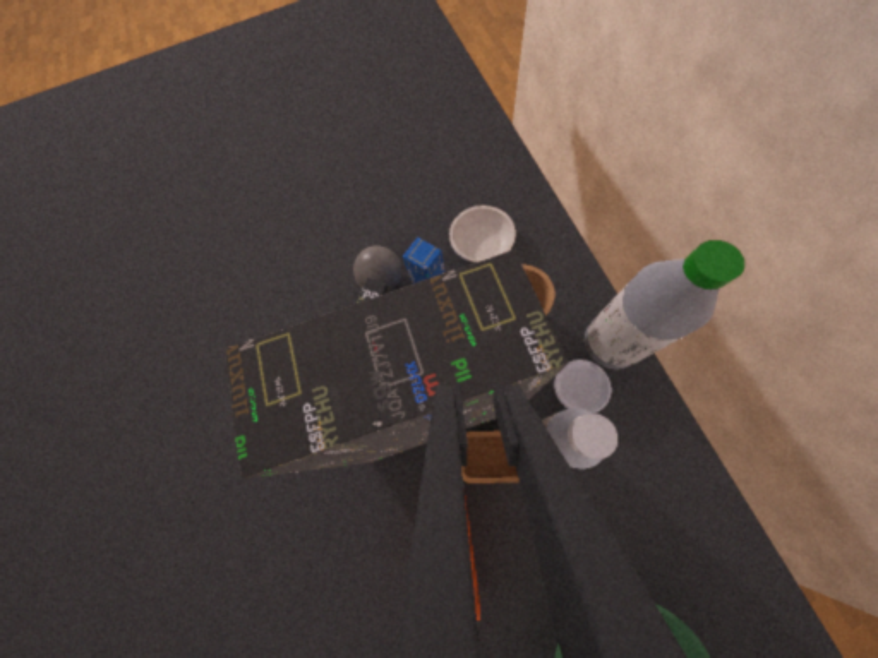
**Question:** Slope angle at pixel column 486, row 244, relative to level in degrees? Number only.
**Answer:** 0

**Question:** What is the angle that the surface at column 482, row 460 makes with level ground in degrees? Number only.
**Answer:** 0

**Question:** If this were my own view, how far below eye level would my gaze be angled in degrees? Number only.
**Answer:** 71

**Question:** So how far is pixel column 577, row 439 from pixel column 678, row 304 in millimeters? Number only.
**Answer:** 121

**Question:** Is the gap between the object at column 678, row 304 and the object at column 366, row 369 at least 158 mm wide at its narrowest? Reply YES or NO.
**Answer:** NO

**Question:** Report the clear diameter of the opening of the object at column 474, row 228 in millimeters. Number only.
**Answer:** 73

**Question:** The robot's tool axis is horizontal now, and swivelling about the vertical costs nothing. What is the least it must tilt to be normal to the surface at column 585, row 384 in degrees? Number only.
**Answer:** 90

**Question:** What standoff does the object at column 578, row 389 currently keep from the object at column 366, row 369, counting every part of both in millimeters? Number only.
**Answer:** 46

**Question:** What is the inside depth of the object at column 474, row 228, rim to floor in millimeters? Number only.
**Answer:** 18

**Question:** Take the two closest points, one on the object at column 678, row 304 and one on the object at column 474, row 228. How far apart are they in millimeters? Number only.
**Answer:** 126

